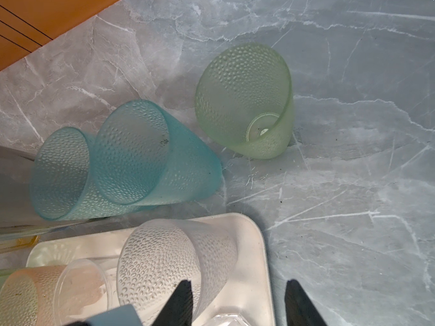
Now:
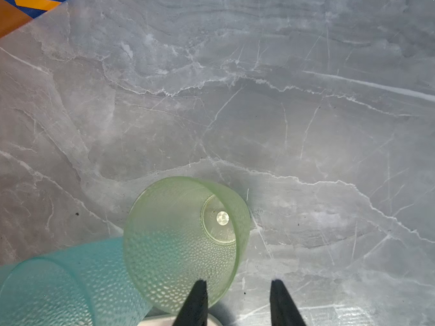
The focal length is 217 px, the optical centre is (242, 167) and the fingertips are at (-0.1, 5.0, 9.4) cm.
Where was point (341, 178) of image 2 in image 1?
[380, 97]
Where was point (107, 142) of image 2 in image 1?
[172, 80]
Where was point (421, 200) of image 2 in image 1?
out of view
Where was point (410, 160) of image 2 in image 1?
out of view
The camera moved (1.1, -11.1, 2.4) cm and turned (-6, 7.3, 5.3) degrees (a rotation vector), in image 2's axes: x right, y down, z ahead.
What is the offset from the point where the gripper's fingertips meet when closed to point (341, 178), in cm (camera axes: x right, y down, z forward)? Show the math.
Match in image 1: (380, 97)
Lens distortion: small
With the camera's turn undone = (380, 97) rotated by (6, -7.3, -5.3) degrees = (341, 66)
Parallax in y = 66 - 178 = -112 px
Pixels from centre = 66 - 167 = -101 px
Depth = (focal length × move down - pixels from centre × move ahead) / parallax = (217 × (-11.1) - (-101) × 2.4) / (-112) = (-2408.7 - (-242.4)) / (-112) = -2166.3 / (-112) = 19.3 cm
Right of the camera = (x - centre x) × depth / focal length = (341 - 242) × 19.3 / 217 = 8.8 cm
Down from the camera = (y - centre y) × depth / focal length = (178 - 167) × 19.3 / 217 = 1.0 cm
Offset = (right, down, depth) - fingertips = (8.8, 1.0, 19.3) - (-0.1, 5.0, 9.4) = (8.9, -4.0, 9.9) cm
Between the fingers? no
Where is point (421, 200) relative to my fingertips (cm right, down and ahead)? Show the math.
Match in image 1: out of view, so can't triangulate
Depth ≈ 18.8 cm
Right of the camera ≈ 15.6 cm
Down from the camera ≈ 2.7 cm
Offset = (right, down, depth) - fingertips = (15.6, 2.7, 18.8) - (-0.1, 5.0, 9.4) = (15.7, -2.3, 9.4) cm
Between the fingers? no
